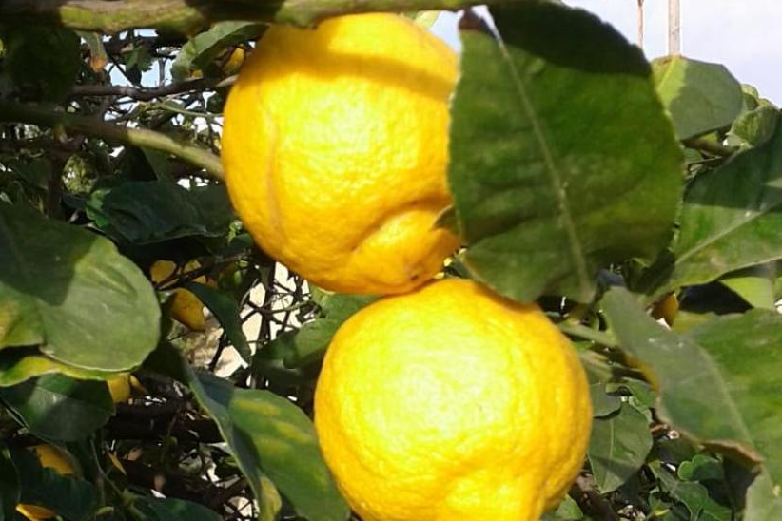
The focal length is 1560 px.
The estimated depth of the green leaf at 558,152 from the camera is 398 millimetres.
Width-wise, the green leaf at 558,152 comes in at 57 millimetres.
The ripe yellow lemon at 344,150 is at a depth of 425 millimetres.
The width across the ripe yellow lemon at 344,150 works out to 76 millimetres.
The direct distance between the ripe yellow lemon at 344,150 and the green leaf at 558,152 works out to 61 millimetres.
